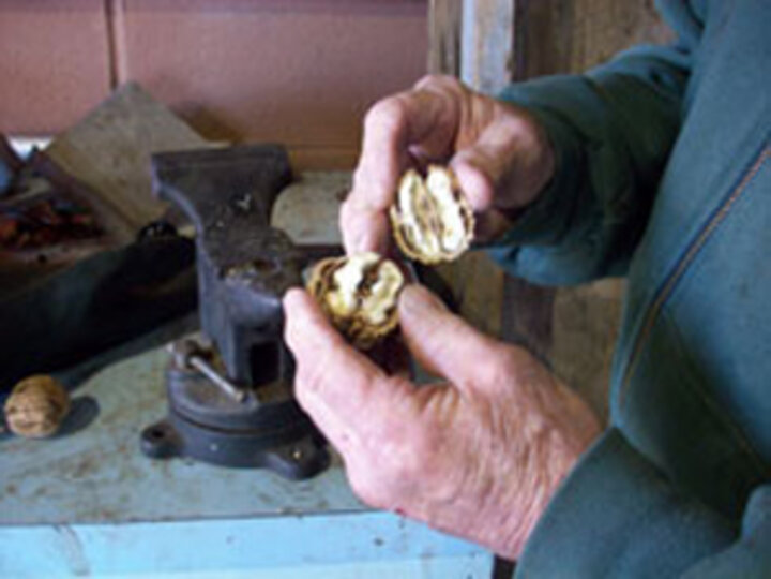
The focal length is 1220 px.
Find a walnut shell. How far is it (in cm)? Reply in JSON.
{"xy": [359, 295], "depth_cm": 56.0}
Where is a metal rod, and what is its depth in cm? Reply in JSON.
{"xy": [216, 377], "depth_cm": 68.1}
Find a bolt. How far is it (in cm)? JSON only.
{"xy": [198, 362], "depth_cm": 68.9}
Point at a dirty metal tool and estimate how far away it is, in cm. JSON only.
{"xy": [235, 318], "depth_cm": 64.8}
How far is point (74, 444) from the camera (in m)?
0.69
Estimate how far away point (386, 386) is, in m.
0.51
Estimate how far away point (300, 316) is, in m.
0.54
